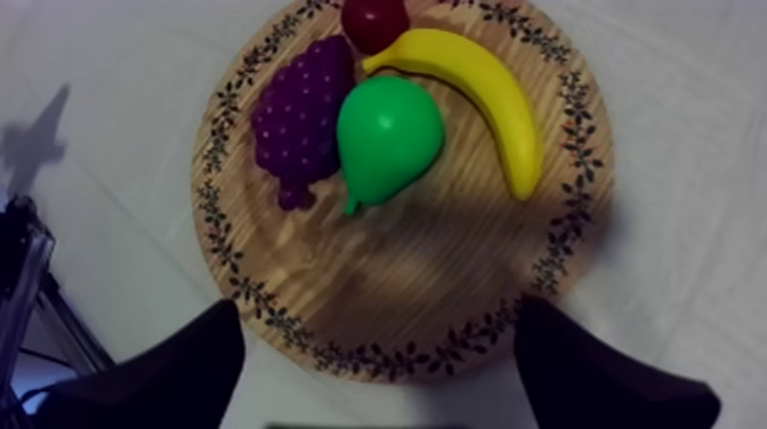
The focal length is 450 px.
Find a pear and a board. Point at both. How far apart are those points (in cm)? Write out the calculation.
Pear: at (386, 138), depth ≈ 25.0 cm
Board: at (457, 275), depth ≈ 27.2 cm
Difference across the image ≈ 9.2 cm
Depth difference = 27.2 - 25.0 = 2.2 cm
Straight-line distance = sqrt(difference across the image^2 + depth difference^2) = sqrt(9.2^2 + 2.2^2) = 9.5 cm
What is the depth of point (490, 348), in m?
0.252
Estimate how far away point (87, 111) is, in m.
0.395
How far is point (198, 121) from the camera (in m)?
0.351
